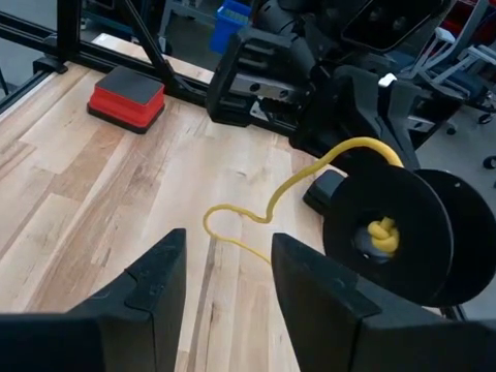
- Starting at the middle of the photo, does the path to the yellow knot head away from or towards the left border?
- Away from
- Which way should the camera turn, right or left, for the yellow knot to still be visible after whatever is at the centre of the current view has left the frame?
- Right
